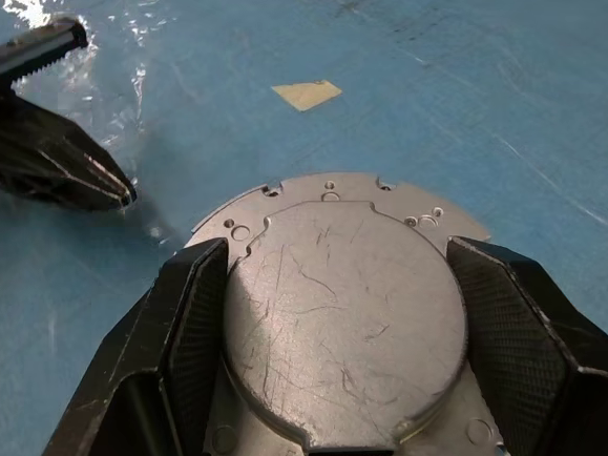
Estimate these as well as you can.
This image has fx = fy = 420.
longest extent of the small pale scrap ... 1.2 inches
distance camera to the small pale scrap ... 8.4 inches
